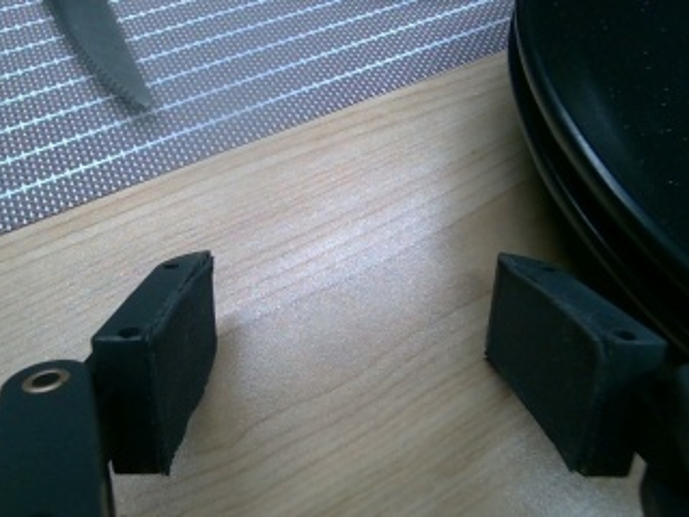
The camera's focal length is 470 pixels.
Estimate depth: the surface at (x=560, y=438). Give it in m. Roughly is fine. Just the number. 0.07
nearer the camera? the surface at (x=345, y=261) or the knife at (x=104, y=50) surface at (x=345, y=261)
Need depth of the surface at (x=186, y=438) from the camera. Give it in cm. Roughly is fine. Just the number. 9
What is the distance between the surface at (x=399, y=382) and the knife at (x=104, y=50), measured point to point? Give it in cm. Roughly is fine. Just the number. 14
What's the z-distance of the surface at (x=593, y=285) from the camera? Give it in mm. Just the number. 104
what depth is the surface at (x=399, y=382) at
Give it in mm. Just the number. 103
